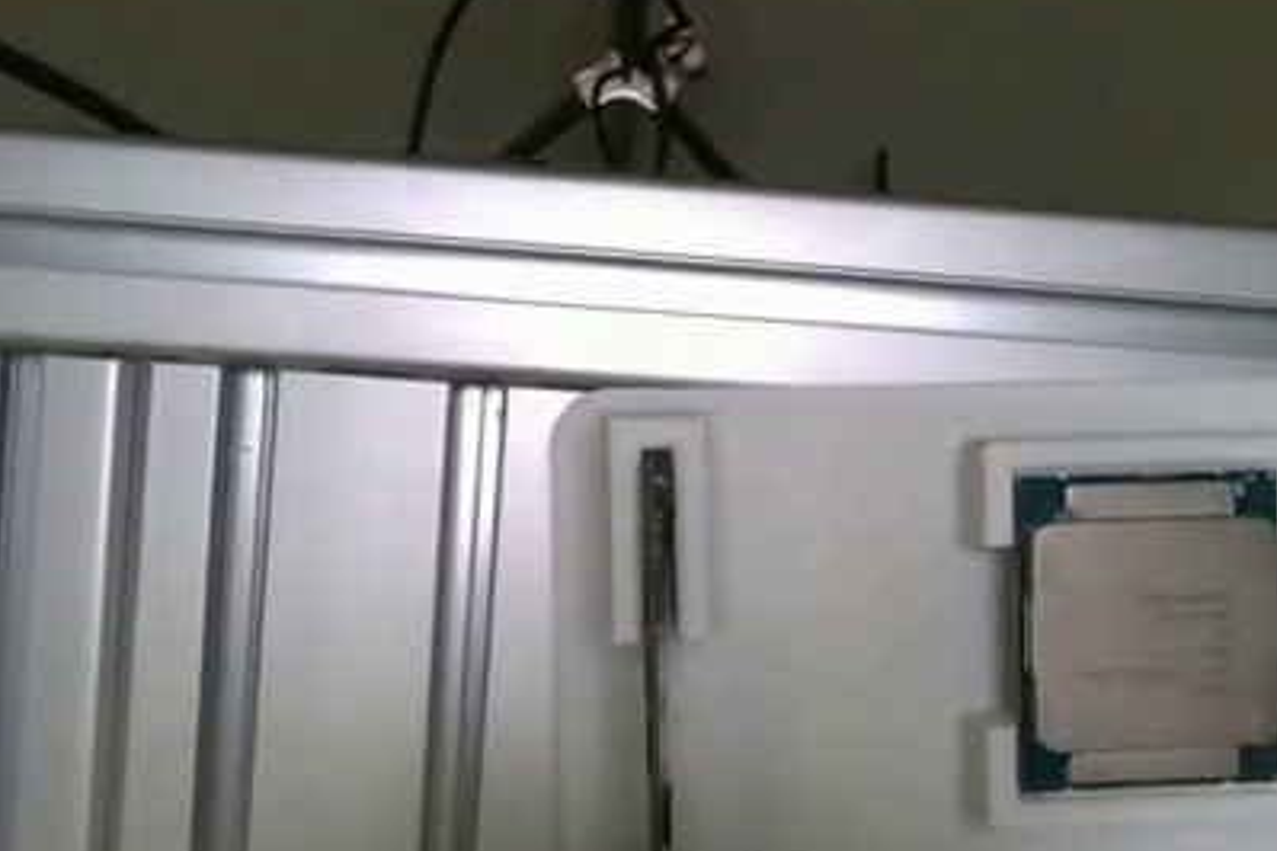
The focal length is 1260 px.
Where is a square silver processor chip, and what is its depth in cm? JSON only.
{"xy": [1156, 609], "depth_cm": 20.5}
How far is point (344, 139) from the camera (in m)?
1.06
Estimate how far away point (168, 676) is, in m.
0.22
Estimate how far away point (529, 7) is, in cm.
107.6
